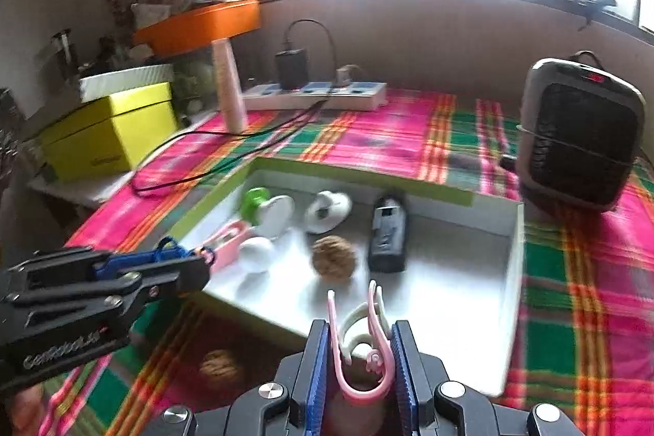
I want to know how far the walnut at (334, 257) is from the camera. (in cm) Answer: 19.8 cm
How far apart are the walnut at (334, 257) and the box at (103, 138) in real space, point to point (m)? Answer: 0.450 m
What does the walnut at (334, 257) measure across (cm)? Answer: 2.8 cm
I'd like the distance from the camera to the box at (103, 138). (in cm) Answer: 35.4 cm
